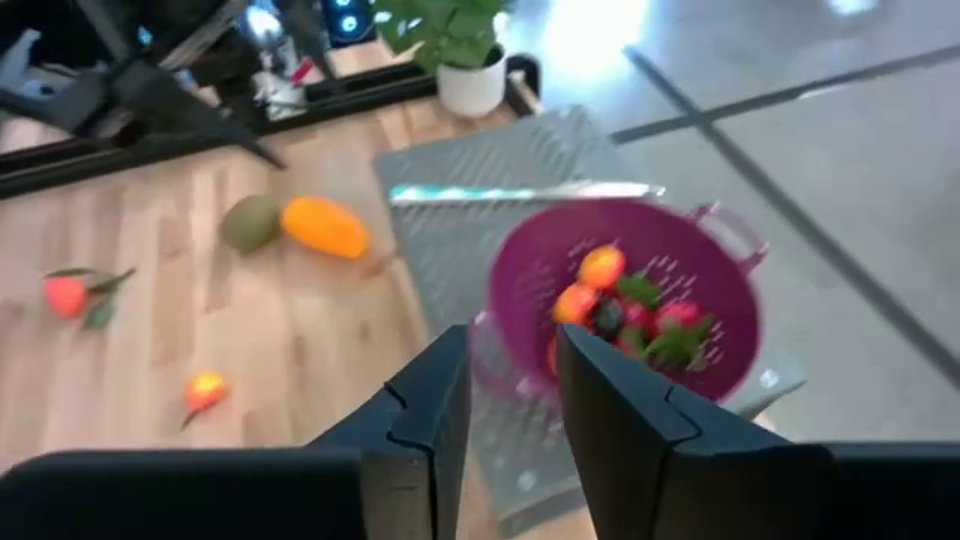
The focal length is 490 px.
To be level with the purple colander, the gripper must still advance 8 in.
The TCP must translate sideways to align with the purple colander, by 4 in to the right.
